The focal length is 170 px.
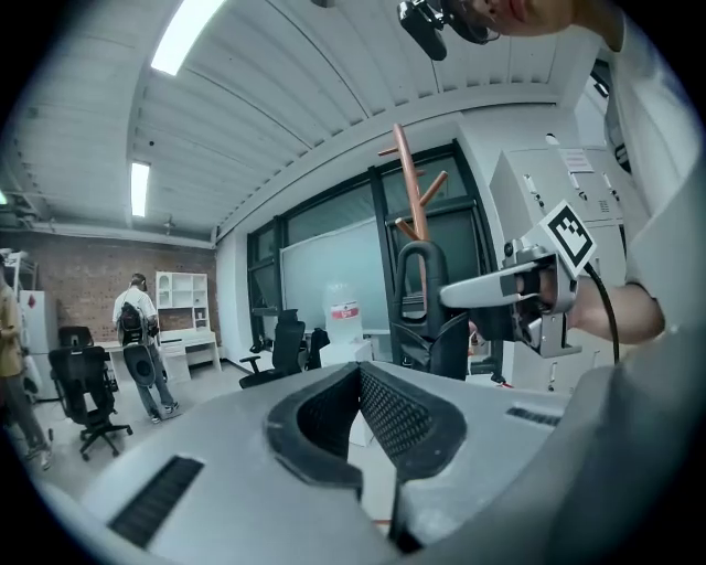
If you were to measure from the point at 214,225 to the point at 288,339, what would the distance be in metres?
3.119

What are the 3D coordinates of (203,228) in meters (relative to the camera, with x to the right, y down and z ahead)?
(-3.311, -1.133, 2.846)

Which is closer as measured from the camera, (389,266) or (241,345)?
(389,266)

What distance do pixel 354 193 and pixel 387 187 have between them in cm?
42.8

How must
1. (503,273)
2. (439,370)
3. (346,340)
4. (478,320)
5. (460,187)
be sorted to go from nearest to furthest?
(503,273)
(439,370)
(478,320)
(346,340)
(460,187)

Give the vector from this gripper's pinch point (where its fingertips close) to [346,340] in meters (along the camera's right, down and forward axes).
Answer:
(-0.058, 0.387, 1.063)

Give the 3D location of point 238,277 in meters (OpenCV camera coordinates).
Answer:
(-2.125, -0.051, 2.724)

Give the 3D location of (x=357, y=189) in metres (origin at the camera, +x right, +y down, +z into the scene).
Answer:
(0.053, -1.155, 1.955)

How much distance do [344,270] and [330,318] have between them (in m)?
0.856

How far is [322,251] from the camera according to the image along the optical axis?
209.5 cm

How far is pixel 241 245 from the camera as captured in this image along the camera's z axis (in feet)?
9.299

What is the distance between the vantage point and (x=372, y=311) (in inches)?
69.36

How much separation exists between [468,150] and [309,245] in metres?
2.083

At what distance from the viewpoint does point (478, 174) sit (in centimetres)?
105.3

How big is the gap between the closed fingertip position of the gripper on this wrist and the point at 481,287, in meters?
0.123

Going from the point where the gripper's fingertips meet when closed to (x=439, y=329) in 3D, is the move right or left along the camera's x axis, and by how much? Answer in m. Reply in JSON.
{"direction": "right", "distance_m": 0.080}

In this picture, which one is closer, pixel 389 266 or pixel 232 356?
pixel 389 266

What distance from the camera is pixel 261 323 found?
2848mm

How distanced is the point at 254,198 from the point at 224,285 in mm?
1885

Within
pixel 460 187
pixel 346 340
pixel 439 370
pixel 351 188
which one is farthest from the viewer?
pixel 351 188

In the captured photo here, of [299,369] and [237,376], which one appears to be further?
[237,376]

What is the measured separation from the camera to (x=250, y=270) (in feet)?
9.405

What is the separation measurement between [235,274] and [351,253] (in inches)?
89.79

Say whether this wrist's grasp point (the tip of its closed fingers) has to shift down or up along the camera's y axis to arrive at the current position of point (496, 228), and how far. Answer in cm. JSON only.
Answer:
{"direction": "up", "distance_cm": 44.0}

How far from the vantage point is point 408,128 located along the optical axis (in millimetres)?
1214

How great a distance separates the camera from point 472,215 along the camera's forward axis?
1.285 meters

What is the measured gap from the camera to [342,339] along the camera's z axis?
1.170 meters
